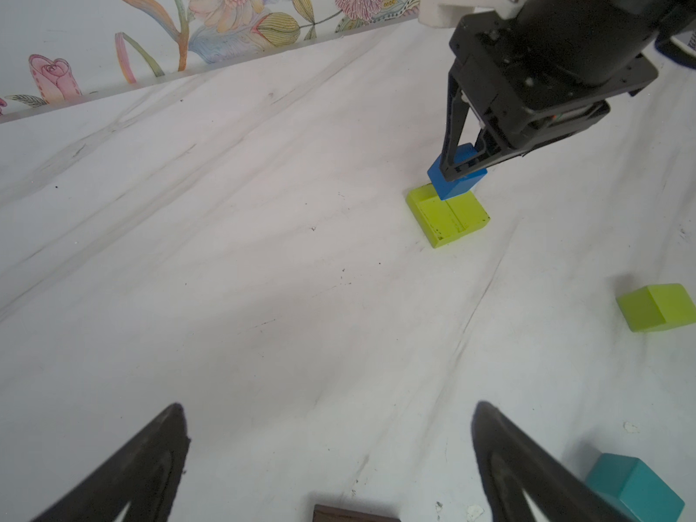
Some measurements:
To slide the teal cube located at (626,483) away from the blue cube located at (449,189), which way should I push it, right or left, from the camera's view?
=> Right
If one arm comes in from the left edge of the photo and another from the right, which arm is nearer to the teal cube located at (626,483), left or right?
=> Right
